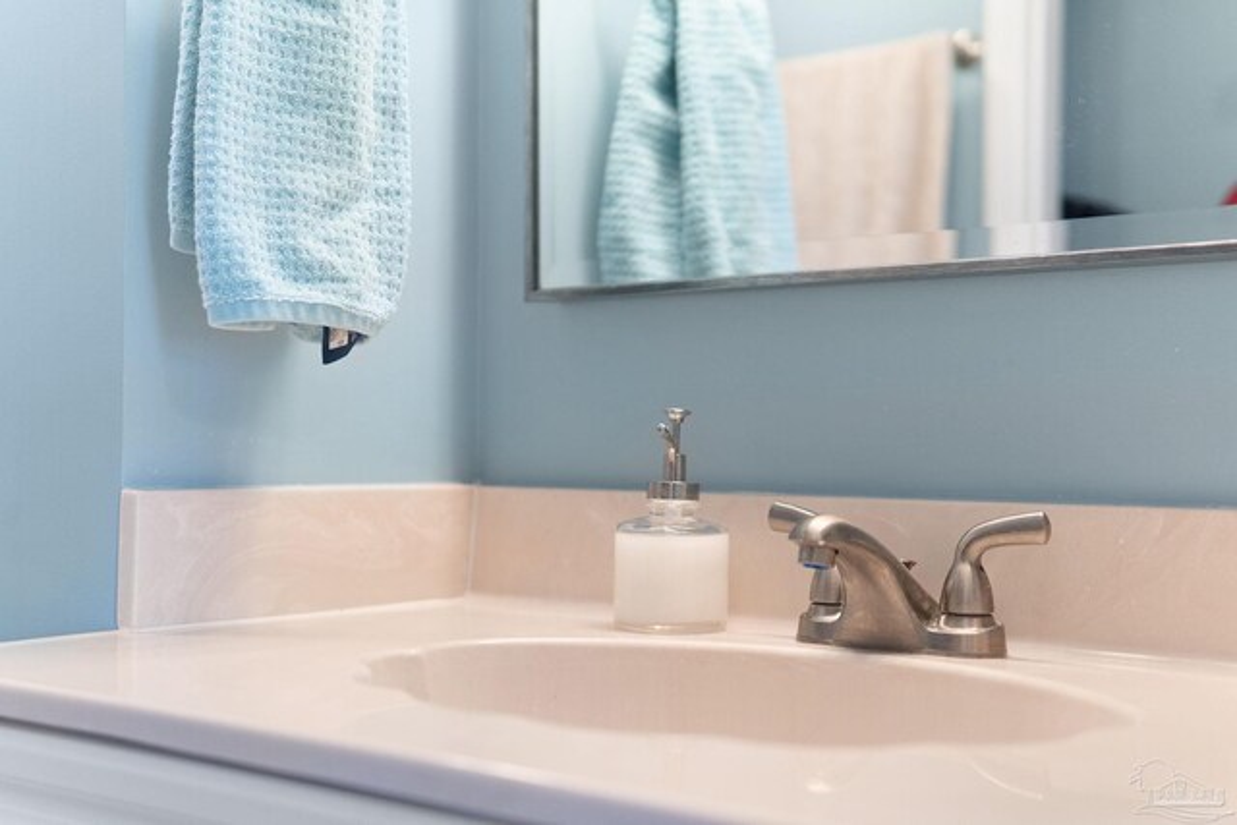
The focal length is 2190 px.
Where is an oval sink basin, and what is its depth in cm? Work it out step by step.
Location: (741, 692)
Opposite edges: (370, 669), (1123, 715)
Size in the image = √((1123 − 370)² + (715 − 669)²) = 754 px
Real size ≈ 48.5 cm
Distance = focal length × real size ÷ size in the image = 2190 × 48.5 ÷ 754 = 140.9 cm
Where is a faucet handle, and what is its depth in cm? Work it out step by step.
Location: (971, 565)
Opposite edges: (942, 611), (1031, 512)
Size in the image = √((1031 − 942)² + (611 − 512)²) = 133 px
Real size ≈ 8.4 cm
Distance = focal length × real size ÷ size in the image = 2190 × 8.4 ÷ 133 = 138.3 cm
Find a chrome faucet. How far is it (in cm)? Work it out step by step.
Location: (893, 592)
Opposite edges: (812, 578), (990, 596)
Size in the image = √((990 − 812)² + (596 − 578)²) = 179 px
Real size ≈ 11.3 cm
Distance = focal length × real size ÷ size in the image = 2190 × 11.3 ÷ 179 = 138.3 cm
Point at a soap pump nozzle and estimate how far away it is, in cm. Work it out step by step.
Location: (673, 460)
Opposite edges: (673, 408), (673, 499)
Size in the image = 499 − 408 = 91 px
Real size ≈ 6.2 cm
Distance = focal length × real size ÷ size in the image = 2190 × 6.2 ÷ 91 = 149.2 cm
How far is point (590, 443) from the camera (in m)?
1.67
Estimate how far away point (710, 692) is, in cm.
142.3
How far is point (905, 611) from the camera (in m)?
1.39
